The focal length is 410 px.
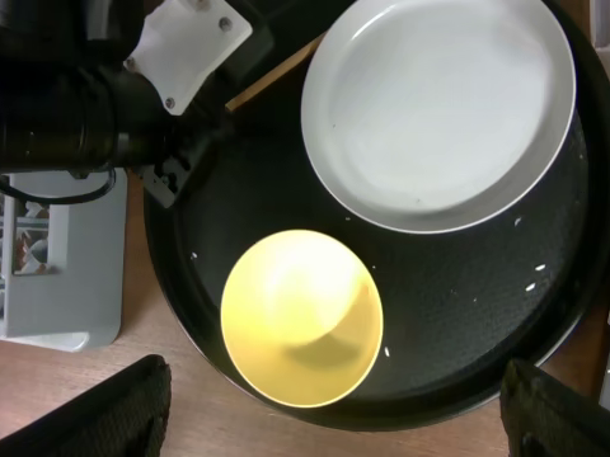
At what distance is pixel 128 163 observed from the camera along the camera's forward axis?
0.250 m

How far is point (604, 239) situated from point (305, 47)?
0.260m

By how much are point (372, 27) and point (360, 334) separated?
229 mm

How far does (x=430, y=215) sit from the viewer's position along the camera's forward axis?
29.3 cm

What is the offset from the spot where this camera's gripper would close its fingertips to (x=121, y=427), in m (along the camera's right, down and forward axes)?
(-0.040, 0.002, -0.017)

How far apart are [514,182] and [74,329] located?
36.8 cm

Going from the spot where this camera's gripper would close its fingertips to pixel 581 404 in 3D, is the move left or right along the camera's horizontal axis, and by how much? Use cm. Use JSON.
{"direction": "right", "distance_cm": 4.0}

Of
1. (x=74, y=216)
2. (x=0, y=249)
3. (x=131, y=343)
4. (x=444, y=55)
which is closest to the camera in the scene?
(x=444, y=55)

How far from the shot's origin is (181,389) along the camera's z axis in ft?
1.241

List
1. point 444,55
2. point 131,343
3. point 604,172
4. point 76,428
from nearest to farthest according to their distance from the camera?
1. point 76,428
2. point 604,172
3. point 444,55
4. point 131,343

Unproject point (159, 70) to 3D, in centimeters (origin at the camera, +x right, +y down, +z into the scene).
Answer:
(-8.2, -9.0, 23.9)

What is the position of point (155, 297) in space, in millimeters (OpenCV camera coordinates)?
(-138, 64, 393)

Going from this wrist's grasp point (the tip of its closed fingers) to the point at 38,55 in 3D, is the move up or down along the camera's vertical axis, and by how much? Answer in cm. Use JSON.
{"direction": "up", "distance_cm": 11.0}

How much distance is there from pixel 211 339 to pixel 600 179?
1.029ft

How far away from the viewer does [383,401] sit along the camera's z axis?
0.302m

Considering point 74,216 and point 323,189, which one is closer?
point 323,189

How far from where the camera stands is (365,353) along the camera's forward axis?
0.285m

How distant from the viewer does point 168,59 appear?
0.779 feet

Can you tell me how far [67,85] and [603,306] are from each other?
0.335 metres

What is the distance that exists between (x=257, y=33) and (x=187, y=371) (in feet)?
0.940

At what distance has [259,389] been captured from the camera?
29.2 cm

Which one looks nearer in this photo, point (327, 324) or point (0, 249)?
point (327, 324)

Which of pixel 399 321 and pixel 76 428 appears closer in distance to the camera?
pixel 76 428

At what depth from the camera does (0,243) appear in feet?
1.449

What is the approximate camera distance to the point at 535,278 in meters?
0.267

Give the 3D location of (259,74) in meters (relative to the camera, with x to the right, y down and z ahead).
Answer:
(-0.038, -0.132, 0.356)

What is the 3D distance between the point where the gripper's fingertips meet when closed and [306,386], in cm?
21.3
